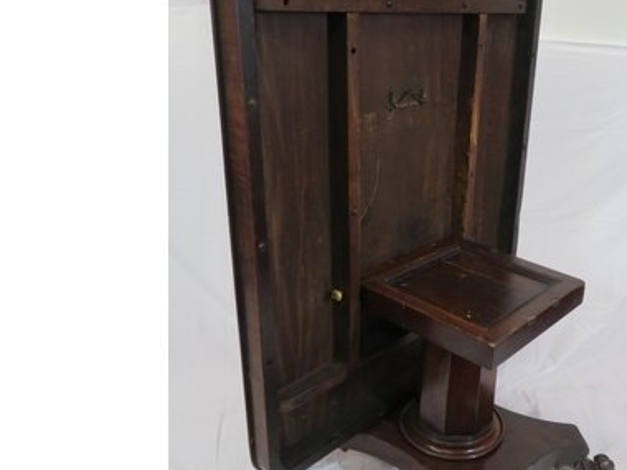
- camera to the horizontal support batten at (x=380, y=4) distance pls
In cm, please. Use a full sentence.
- As far as I can tell, the horizontal support batten at (x=380, y=4) is 202 cm from the camera.
- Determine whether the vertical support batten at (x=344, y=182) is narrower than 3.5 cm. (yes/no)
- No
- how long is the thing, the vertical support batten at (x=344, y=182)
In cm, please. Use a full sentence.
- The real-world length of the vertical support batten at (x=344, y=182) comes to approximately 72 cm.
- How far away does the vertical support batten at (x=344, y=182) sit from the point where this was shot? In cm, please. Use a full sentence.
- In camera coordinates, the vertical support batten at (x=344, y=182) has a depth of 208 cm.
